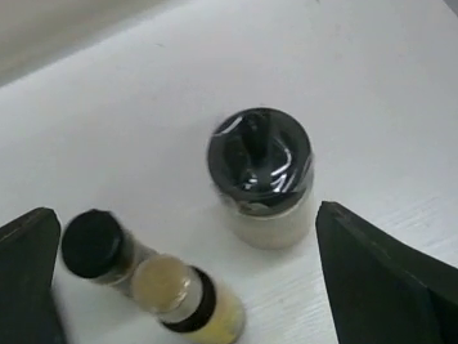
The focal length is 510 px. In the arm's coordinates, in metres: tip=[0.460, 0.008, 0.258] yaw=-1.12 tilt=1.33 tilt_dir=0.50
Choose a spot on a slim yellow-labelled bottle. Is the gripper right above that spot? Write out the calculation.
Slim yellow-labelled bottle: at (196, 307)
Spot straight below the gripper: (265, 323)
Gap right in the image ≈ -0.022 m
Gap up in the image ≈ -0.007 m, ignoring height (the point only appears above the landing spot because of the viewpoint)
Image right, in the arm's axes = (cos(yaw), sin(yaw)) = (cos(-1.12), sin(-1.12)) = (0.436, -0.900)
Image up, in the arm's axes = (-sin(yaw), cos(yaw)) = (0.900, 0.436)
Move = gap right × image right + gap up × image up = -0.022 × (0.436, -0.900) + (-0.007) × (0.900, 0.436) = (-0.016, 0.017) m
New position = tip + move = (0.460, 0.008) + (-0.016, 0.017) = (0.444, 0.025) m
Distance to move = √((-0.016)² + 0.017²) = 0.023 m
Lined up (within 0.02 m)? 0.023 ≥ 0.02, so no
